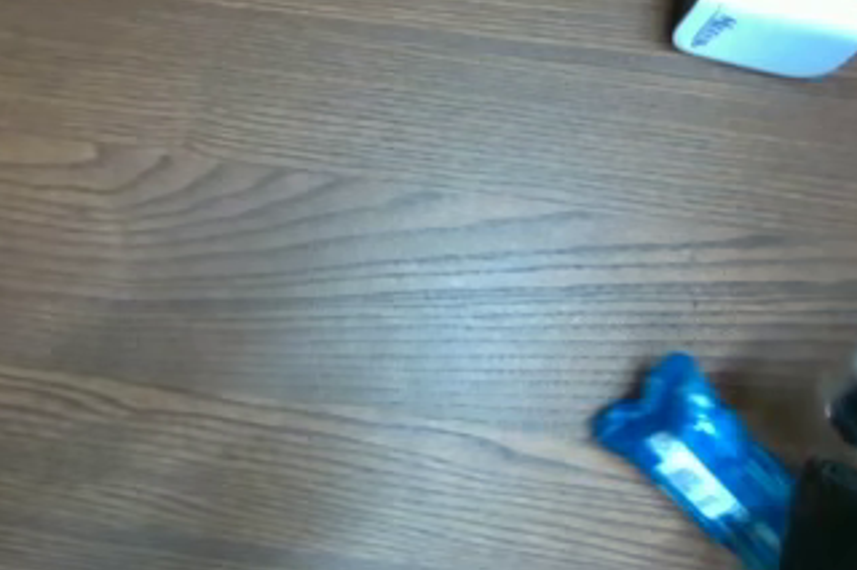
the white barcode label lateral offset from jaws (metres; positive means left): -0.174
